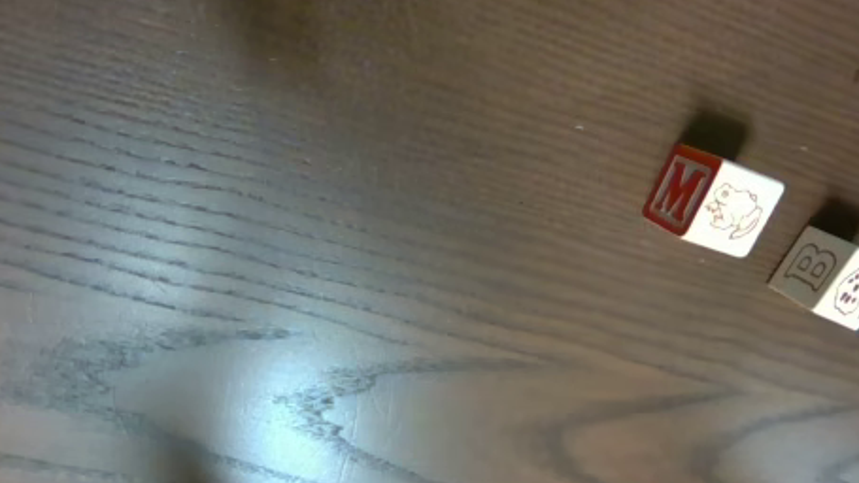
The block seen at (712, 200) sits 21.3 cm from the camera.
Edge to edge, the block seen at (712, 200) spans 3.0 cm.
